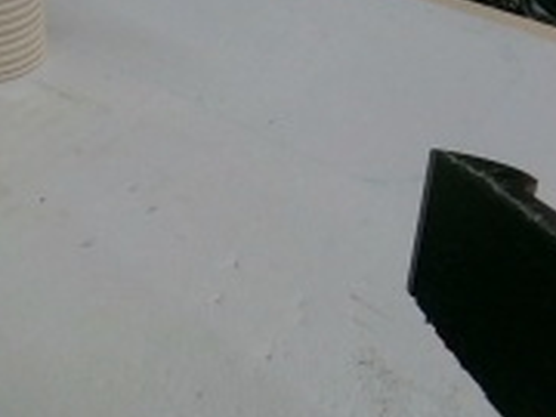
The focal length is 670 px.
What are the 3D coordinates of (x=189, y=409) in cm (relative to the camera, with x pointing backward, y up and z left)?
(-20.0, -6.1, 2.7)

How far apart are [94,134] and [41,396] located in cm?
14.0

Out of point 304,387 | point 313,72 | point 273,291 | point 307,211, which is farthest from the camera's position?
point 313,72

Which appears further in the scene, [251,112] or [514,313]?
[251,112]

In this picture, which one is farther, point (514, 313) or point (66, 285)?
point (66, 285)

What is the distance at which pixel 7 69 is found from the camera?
320mm

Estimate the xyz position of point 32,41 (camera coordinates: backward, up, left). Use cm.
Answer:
(-32.8, 8.6, 12.4)

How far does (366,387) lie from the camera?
220mm

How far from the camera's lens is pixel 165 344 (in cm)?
21.7

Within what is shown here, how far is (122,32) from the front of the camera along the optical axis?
378 millimetres

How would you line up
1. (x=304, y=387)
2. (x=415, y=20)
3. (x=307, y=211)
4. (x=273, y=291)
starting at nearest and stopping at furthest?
1. (x=304, y=387)
2. (x=273, y=291)
3. (x=307, y=211)
4. (x=415, y=20)

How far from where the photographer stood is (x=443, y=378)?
0.23 m

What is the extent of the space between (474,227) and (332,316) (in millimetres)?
140

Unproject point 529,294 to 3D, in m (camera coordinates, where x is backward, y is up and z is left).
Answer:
(-0.093, -0.011, -0.031)

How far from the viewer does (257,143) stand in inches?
12.28

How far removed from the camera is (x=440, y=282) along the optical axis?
11.4 centimetres

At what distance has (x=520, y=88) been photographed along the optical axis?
388mm

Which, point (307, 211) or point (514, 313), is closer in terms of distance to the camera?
point (514, 313)

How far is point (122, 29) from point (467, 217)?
1.039ft

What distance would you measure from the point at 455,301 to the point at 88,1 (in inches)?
14.06

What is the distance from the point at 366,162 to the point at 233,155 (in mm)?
59

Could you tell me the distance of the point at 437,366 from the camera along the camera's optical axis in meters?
0.23

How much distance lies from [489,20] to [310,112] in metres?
0.17
